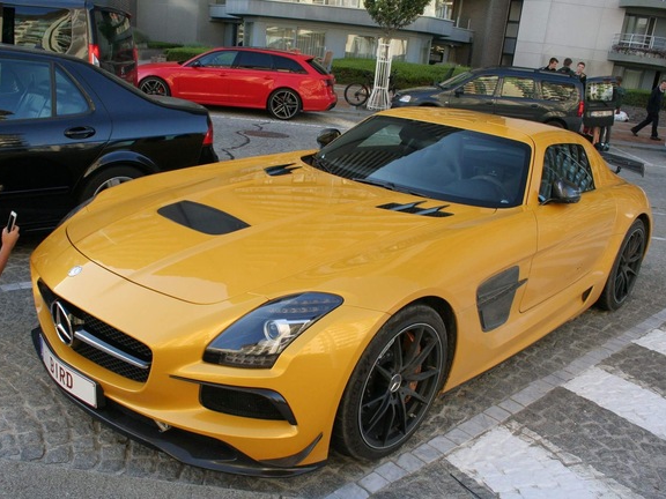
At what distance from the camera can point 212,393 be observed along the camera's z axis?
8.34ft

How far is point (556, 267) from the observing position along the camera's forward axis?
406 centimetres

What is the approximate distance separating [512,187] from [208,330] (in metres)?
2.27

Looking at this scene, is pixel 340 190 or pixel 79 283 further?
pixel 340 190

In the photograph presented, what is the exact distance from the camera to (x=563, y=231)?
409 cm

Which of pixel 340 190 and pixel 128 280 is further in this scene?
pixel 340 190

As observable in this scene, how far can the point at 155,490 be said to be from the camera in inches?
104

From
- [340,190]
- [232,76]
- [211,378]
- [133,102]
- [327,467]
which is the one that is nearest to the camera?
[211,378]

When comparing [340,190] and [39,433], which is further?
[340,190]

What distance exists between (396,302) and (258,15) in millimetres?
34472

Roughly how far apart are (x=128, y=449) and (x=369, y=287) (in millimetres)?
1291

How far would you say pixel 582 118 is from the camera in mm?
14900

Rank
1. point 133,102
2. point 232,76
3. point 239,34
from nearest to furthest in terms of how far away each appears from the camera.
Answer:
point 133,102 < point 232,76 < point 239,34

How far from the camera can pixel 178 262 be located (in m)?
2.93

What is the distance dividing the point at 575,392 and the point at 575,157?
1.70 m

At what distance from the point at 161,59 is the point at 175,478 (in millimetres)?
28570

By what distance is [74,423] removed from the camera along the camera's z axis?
309 cm

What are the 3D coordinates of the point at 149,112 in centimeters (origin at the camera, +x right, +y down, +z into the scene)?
(-151, -113, 551)

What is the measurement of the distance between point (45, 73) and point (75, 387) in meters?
3.13

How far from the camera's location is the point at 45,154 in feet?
16.0

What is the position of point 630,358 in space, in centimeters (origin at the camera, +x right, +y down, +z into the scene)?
(201, 74, 454)

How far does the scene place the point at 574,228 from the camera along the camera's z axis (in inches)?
166

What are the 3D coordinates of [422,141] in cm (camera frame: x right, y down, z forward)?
(59, -71, 443)
